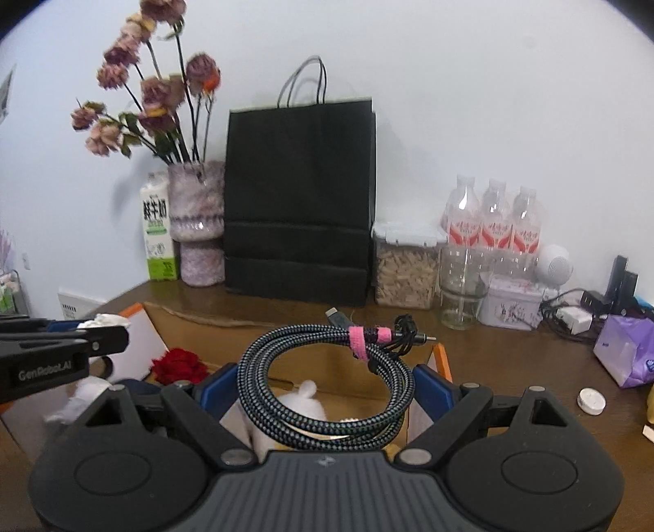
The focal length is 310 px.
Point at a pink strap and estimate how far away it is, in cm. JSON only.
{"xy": [357, 340], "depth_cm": 16.4}
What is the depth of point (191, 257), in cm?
55.2
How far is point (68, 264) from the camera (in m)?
0.844
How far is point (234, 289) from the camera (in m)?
0.543
